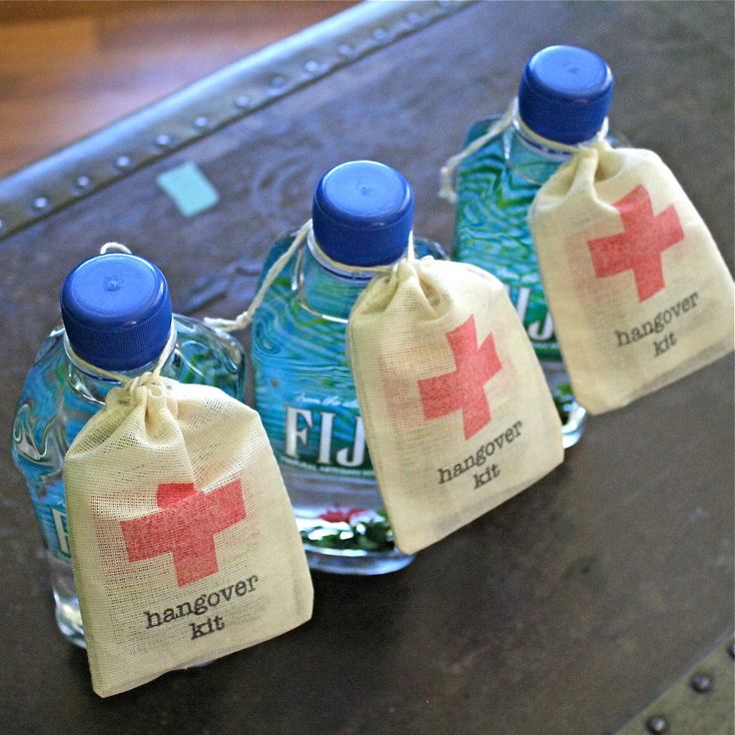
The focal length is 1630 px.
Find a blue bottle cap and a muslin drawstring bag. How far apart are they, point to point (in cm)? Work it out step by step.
Blue bottle cap: pixel (116, 311), depth ~ 42.2 cm
Muslin drawstring bag: pixel (178, 532), depth ~ 44.2 cm
Difference in the image plane ~ 6.1 cm
Depth difference = 44.2 - 42.2 = 2.0 cm
Straight-line distance = sqrt(difference in the image plane**2 + depth difference**2) = sqrt(6.1**2 + 2.0**2) = 6.4 cm
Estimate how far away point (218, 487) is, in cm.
44.5
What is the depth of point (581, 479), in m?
0.55
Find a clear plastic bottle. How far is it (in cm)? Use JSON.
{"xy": [324, 367], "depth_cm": 49.9}
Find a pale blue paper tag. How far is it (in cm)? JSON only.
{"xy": [189, 189], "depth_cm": 60.9}
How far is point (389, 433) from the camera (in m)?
0.47
